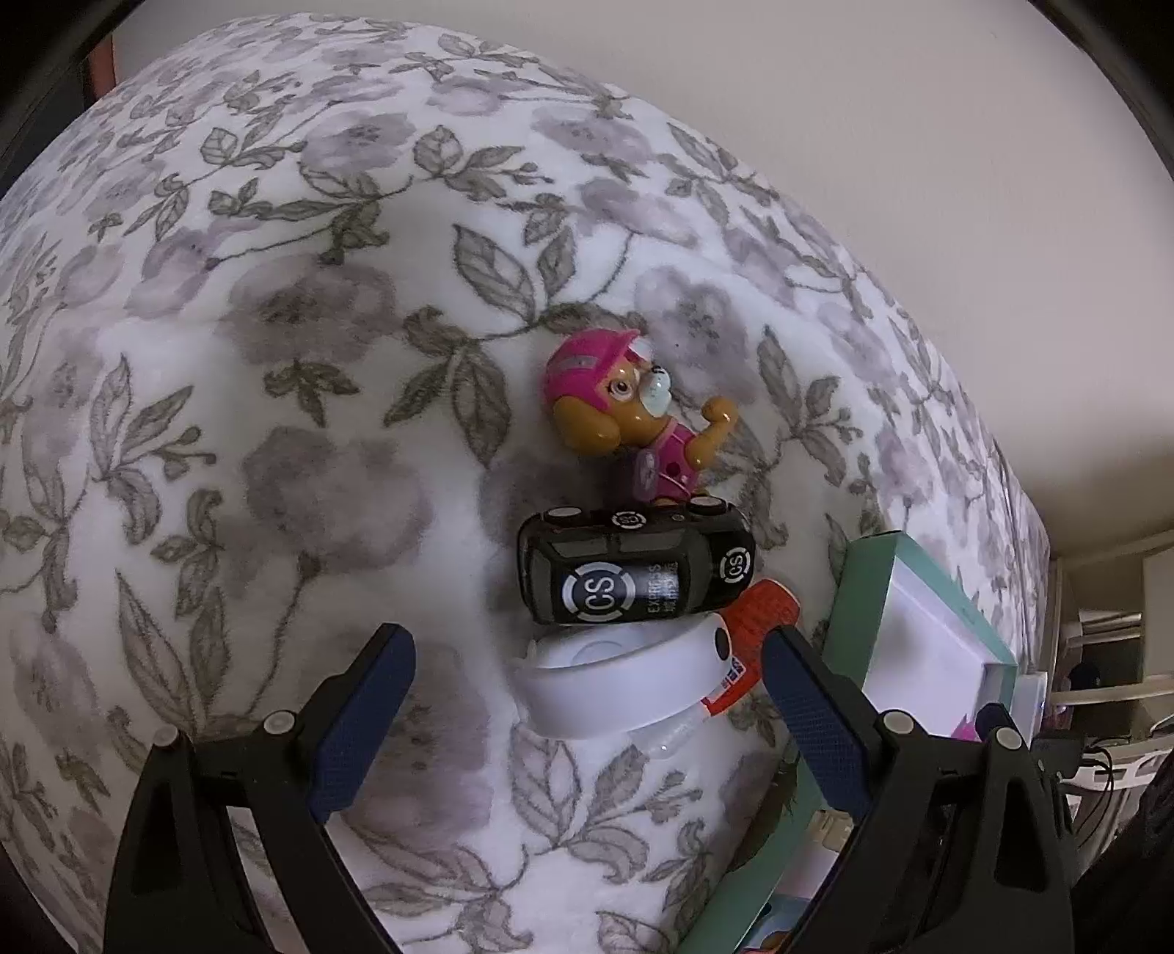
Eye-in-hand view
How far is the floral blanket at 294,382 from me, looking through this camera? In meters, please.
about 0.129 meters

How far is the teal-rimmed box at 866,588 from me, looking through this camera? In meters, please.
about 0.167 meters

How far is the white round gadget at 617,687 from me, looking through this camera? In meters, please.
about 0.101 meters

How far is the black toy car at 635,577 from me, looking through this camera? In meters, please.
about 0.117 meters

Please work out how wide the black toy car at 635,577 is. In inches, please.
about 1.3 inches

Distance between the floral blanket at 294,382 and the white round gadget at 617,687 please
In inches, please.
about 5.6 inches

